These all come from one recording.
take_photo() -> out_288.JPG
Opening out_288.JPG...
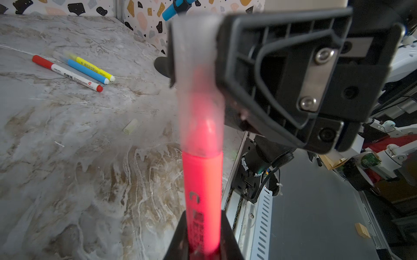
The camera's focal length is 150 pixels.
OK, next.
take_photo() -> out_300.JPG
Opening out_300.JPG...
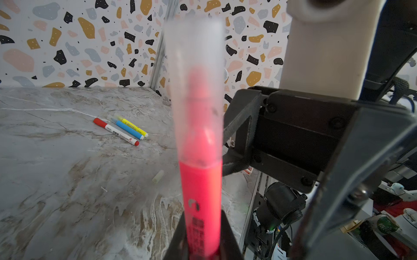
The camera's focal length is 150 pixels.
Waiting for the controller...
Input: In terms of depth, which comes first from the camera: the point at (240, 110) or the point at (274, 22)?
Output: point at (240, 110)
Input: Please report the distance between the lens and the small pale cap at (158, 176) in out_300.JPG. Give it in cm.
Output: 39.2
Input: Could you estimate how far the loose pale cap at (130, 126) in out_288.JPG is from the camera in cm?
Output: 33.7
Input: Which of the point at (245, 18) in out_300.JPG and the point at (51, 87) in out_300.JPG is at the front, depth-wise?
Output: point at (51, 87) in out_300.JPG
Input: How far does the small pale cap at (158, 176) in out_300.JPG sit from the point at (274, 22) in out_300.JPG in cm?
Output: 66.2
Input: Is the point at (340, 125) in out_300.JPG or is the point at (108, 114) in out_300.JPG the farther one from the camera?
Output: point at (108, 114) in out_300.JPG
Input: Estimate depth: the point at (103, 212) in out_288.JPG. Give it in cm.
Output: 22.8
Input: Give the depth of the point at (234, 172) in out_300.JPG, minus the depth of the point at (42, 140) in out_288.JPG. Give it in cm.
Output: -12.0
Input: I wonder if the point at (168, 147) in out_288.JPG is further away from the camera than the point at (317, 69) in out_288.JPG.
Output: yes
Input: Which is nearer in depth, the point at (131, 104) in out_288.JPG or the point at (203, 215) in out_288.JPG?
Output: point at (203, 215) in out_288.JPG
